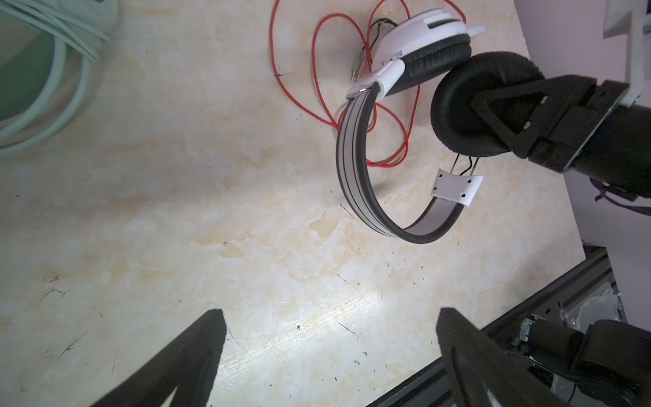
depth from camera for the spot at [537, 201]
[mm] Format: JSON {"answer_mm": 449}
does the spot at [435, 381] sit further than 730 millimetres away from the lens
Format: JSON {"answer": false}
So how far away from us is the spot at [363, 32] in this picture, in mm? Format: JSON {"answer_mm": 353}
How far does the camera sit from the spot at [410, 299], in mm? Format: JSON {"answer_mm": 325}
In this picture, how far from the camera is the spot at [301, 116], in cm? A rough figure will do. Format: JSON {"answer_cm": 30}
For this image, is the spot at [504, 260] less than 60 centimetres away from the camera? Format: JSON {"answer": true}
